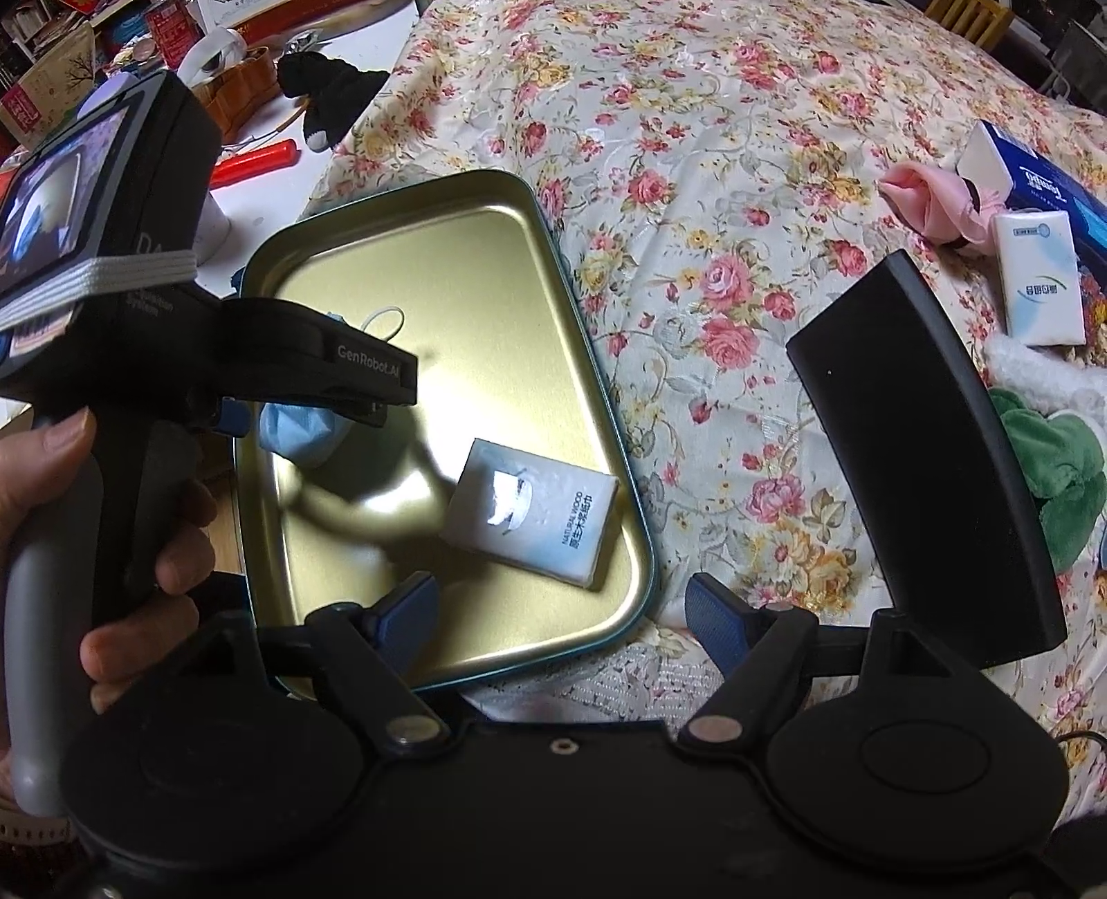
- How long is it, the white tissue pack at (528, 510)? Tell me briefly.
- close to 0.07 metres
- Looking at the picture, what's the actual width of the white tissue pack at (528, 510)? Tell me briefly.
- Around 0.05 metres across.
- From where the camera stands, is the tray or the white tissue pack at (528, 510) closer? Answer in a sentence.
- The closer one is the white tissue pack.
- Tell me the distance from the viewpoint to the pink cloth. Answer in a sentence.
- That's 0.20 metres.
